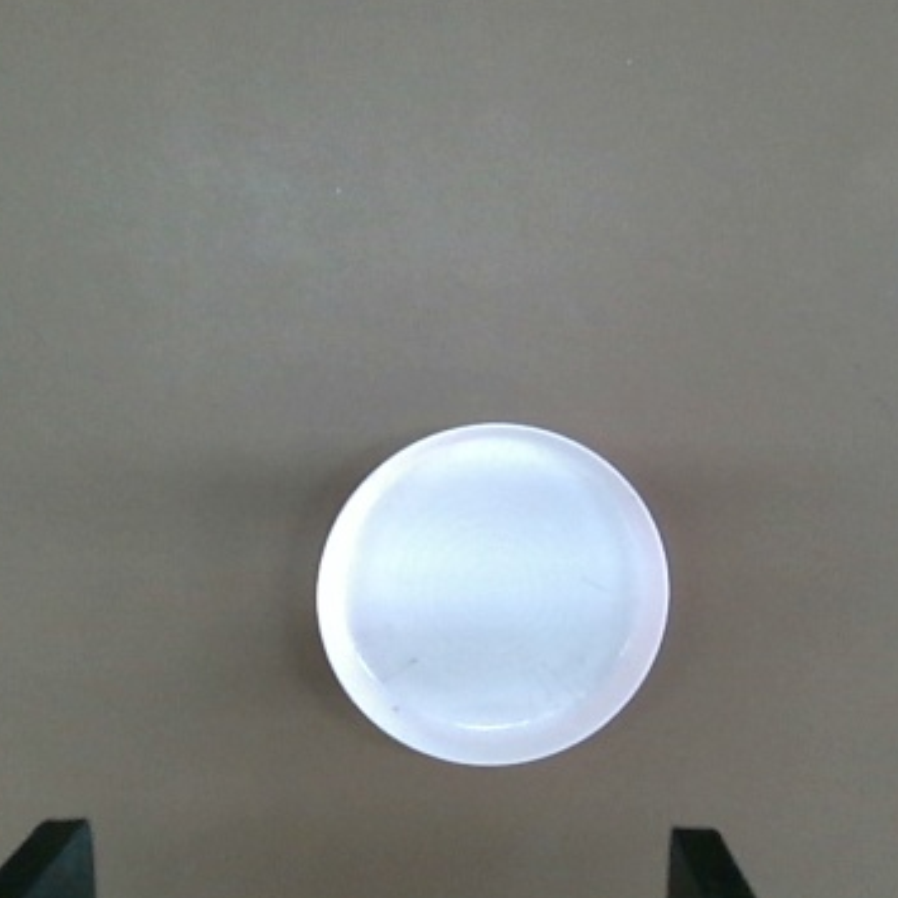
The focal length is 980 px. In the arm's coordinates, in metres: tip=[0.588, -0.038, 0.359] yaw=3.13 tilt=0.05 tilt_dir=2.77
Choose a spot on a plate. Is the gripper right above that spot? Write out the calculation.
Plate: at (494, 560)
Spot straight below the gripper: (397, 519)
Gap right in the picture ≈ 0.052 m
Gap up in the picture ≈ -0.024 m
Picture right, in the arm's axes = (cos(yaw), sin(yaw)) = (cos(3.13), sin(3.13)) = (-1.000, 0.012)
Picture up, in the arm's axes = (-sin(yaw), cos(yaw)) = (-0.012, -1.000)
Move = gap right × picture right + gap up × picture up = 0.052 × (-1.000, 0.012) + (-0.024) × (-0.012, -1.000) = (-0.052, 0.025) m
Goal = tip + move = (0.588, -0.038) + (-0.052, 0.025) = (0.536, -0.013) m
Distance to move = √((-0.052)² + 0.025²) = 0.058 m
Lined up (within 0.02 m)? 0.058 ≥ 0.02, so no
